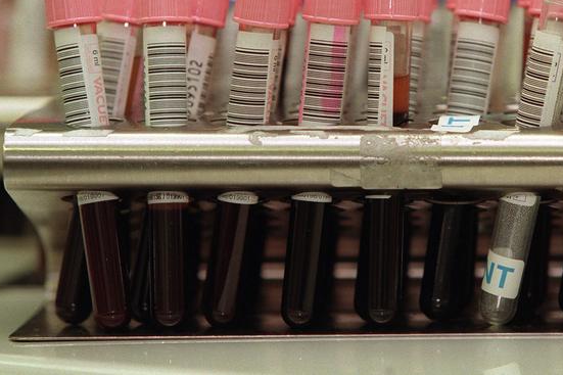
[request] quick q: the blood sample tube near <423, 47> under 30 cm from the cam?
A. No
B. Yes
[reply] A
